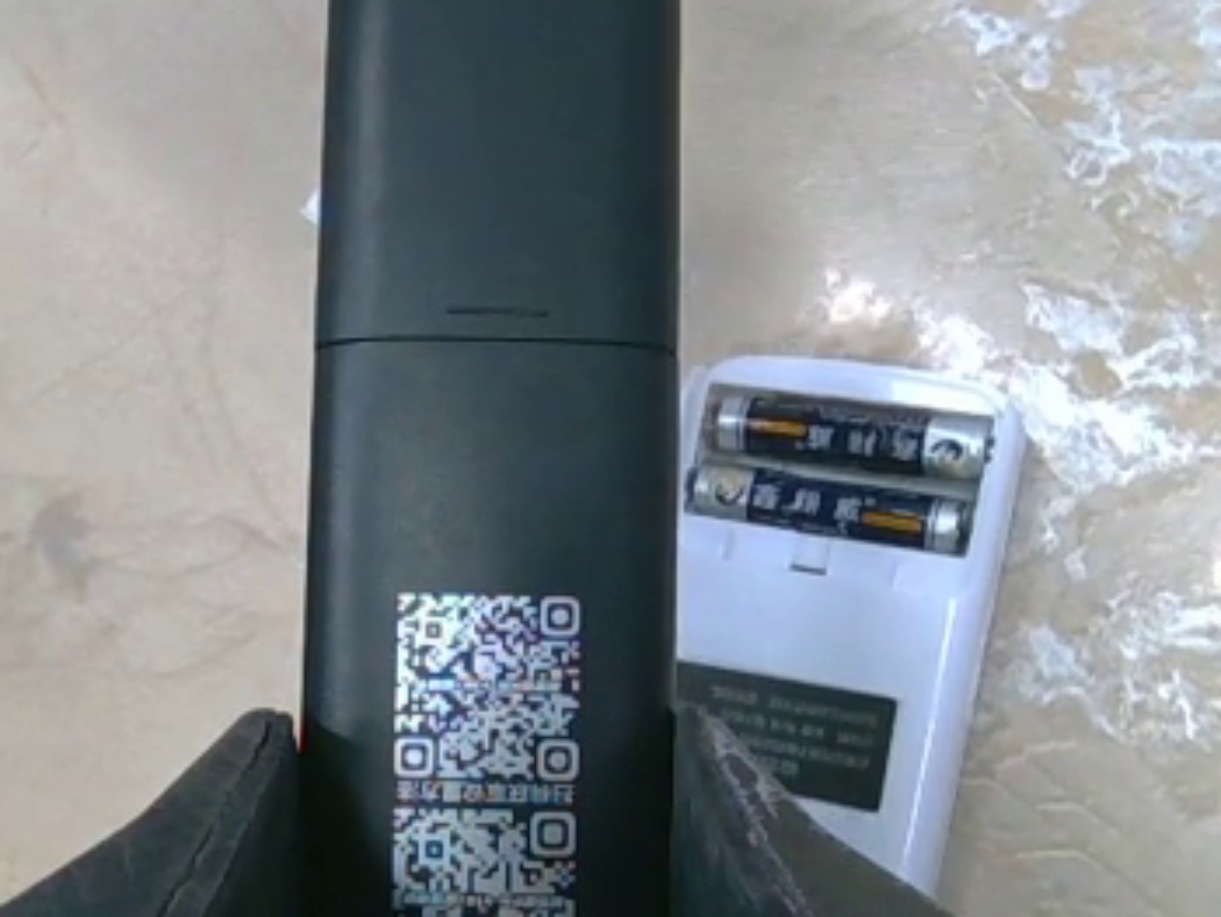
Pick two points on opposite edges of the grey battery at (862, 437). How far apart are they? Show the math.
True span ≈ 4.3 cm
Endpoints: (714, 420), (988, 452)
Span in the image = √((988 − 714)² + (452 − 420)²) = 276 px
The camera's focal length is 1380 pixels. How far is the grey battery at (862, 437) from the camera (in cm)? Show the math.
Depth = focal length × true span ÷ span in the image = 1380 × 4.3 ÷ 276 = 21.5 cm
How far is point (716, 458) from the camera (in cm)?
22.6
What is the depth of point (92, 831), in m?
0.282
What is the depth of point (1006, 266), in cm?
22.1
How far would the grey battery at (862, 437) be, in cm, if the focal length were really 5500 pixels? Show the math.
Depth = focal length × true span ÷ span in the image = 5500 × 4.3 ÷ 276 = 85.7 cm
